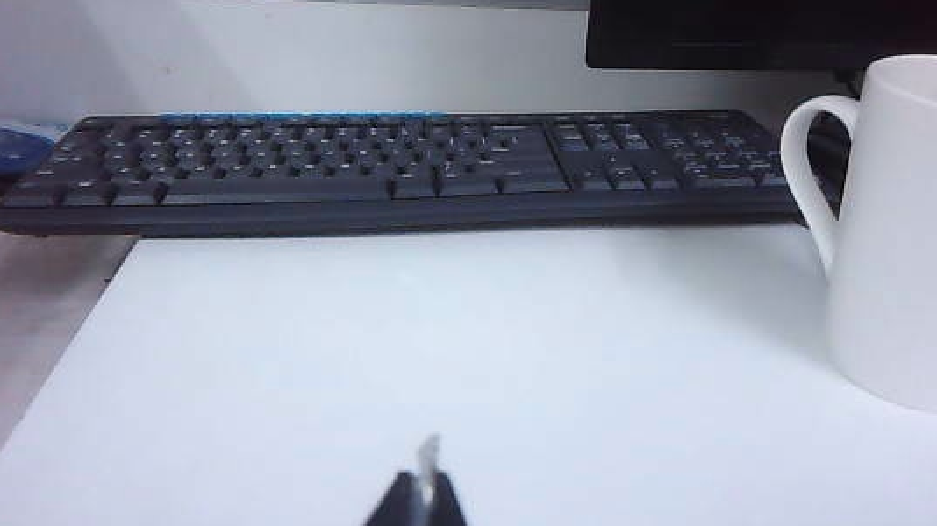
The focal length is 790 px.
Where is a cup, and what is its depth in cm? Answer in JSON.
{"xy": [936, 253], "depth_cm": 28.5}
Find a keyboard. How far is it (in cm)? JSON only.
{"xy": [167, 174], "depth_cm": 41.3}
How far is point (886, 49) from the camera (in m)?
0.441
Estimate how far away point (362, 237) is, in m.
0.411
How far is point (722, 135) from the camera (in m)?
0.496
